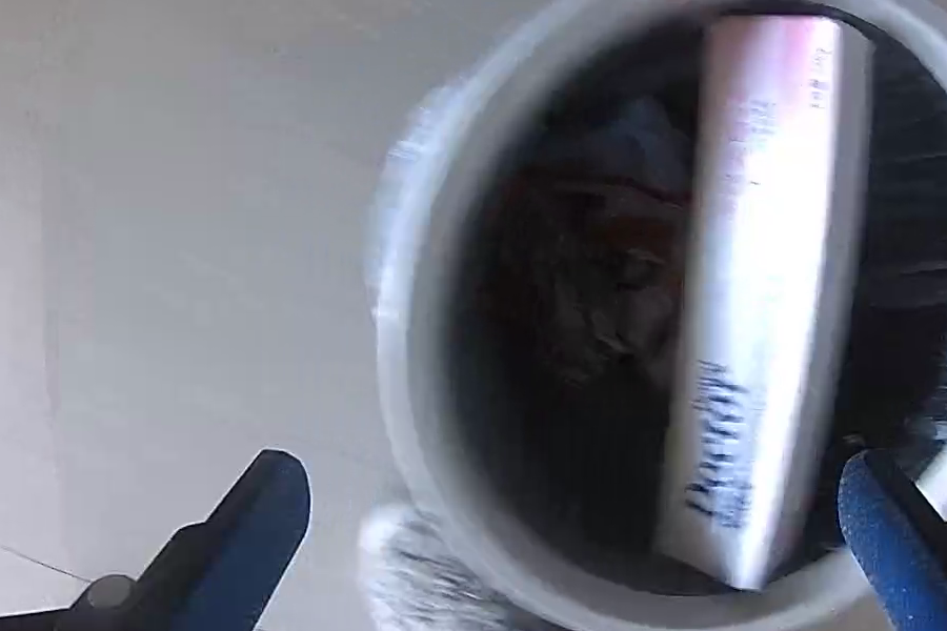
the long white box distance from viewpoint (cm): 21.8
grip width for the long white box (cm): 6.2
